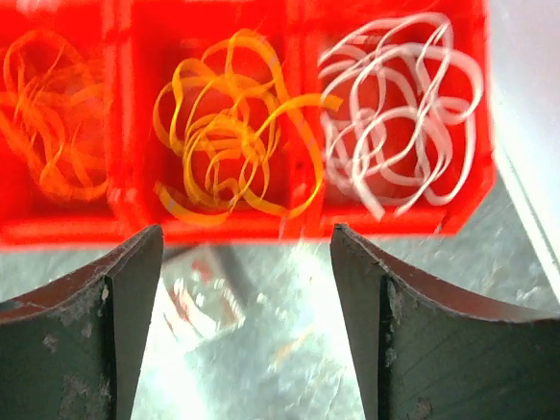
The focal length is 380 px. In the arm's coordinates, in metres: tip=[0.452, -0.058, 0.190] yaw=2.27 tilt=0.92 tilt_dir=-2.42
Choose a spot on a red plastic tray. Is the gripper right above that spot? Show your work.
Red plastic tray: pixel (144, 26)
Where the gripper would land: (252, 221)
Error right in the image: about -0.075 m
Error up in the image: about 0.139 m
Image right, in the arm's axes = (cos(yaw), sin(yaw)) = (cos(2.27), sin(2.27)) = (-0.644, 0.765)
Image up, in the arm's axes = (-sin(yaw), cos(yaw)) = (-0.765, -0.644)
Move = error right * image right + error up * image up = -0.075 * (-0.644, 0.765) + 0.139 * (-0.765, -0.644) = (-0.058, -0.147) m
Goal = tip + move = (0.452, -0.058) + (-0.058, -0.147) = (0.394, -0.205) m
Distance to move = sqrt((-0.058)^2 + (-0.147)^2) = 0.158 m
Lined up (within 0.02 m)? 0.158 >= 0.02, so no
